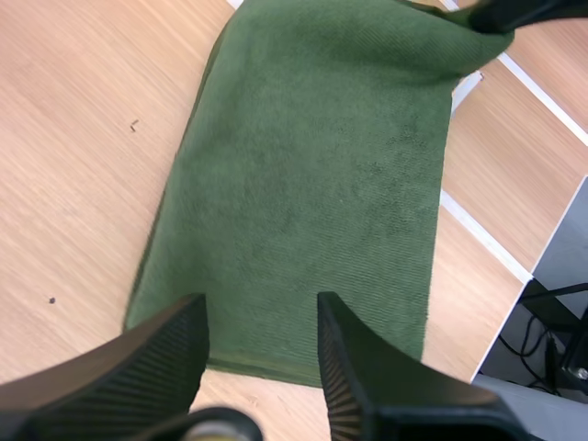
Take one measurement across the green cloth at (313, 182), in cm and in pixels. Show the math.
Real span ≈ 19.4 cm
Edge pixels: (181, 144), (436, 217)
Span in the image = sqrt((436 - 181)^2 + (217 - 144)^2) = 265 px
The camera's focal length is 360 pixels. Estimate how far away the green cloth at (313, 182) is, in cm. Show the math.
Distance = focal length * real span / span in the image = 360 * 19.4 / 265 = 26.4 cm
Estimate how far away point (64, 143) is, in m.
0.223
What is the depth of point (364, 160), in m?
0.266
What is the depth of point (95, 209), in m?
0.220
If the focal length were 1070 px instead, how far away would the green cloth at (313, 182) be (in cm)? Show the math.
Distance = focal length * real span / span in the image = 1070 * 19.4 / 265 = 78.3 cm
